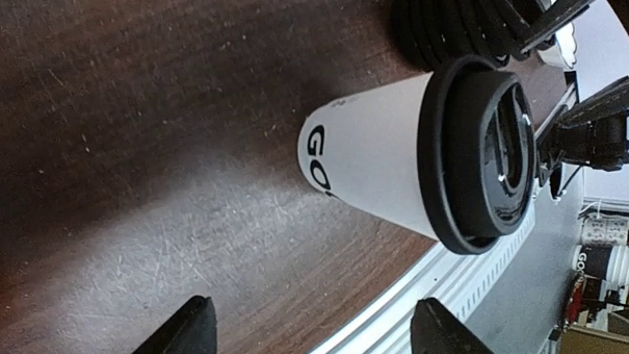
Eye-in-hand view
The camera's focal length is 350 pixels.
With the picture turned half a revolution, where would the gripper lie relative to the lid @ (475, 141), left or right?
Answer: right
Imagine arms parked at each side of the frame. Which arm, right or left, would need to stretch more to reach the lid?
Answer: left
